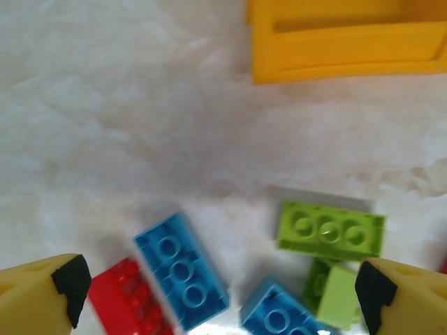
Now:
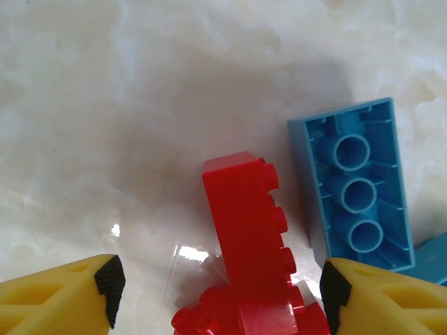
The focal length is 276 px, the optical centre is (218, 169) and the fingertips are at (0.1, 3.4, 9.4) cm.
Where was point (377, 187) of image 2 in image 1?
[194, 264]
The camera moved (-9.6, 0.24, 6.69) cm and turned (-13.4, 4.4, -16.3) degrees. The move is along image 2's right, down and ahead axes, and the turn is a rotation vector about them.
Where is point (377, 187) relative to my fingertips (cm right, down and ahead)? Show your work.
Same point in image 1: (194, 264)
Lens distortion: small
Without the rotation = (194, 264) rotated by (13.4, -4.4, 16.3) degrees = (158, 185)
Disparity in x = 158 - 377 = -219 px
Pixels from centre = 158 - 218 = -60 px
Depth = (focal length * move right - pixels from centre * move ahead) / disparity = (276 * (-9.6) - (-60) * 6.69) / (-219) = (-2649.6 - (-401.4)) / (-219) = -2248.2 / (-219) = 10.3 cm
Right of the camera = (x - centre x) * depth / focal length = (377 - 218) * 10.3 / 276 = 5.9 cm
Down from the camera = (y - centre y) * depth / focal length = (187 - 169) * 10.3 / 276 = 0.7 cm
Offset = (right, down, depth) - fingertips = (5.9, 0.7, 10.3) - (0.1, 3.4, 9.4) = (5.8, -2.7, 0.9) cm
If I closed now, would that point be between the fingertips? no
